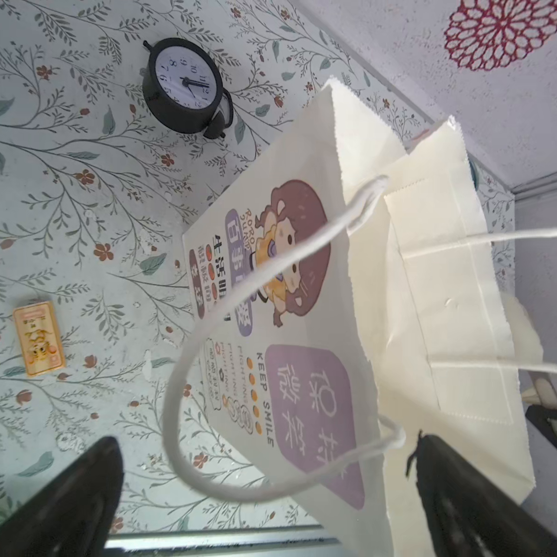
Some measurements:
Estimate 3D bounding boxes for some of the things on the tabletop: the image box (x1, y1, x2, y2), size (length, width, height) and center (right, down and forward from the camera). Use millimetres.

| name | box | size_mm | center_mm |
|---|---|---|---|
| black alarm clock | [142, 38, 233, 139] | [110, 91, 42] | [-103, -207, 373] |

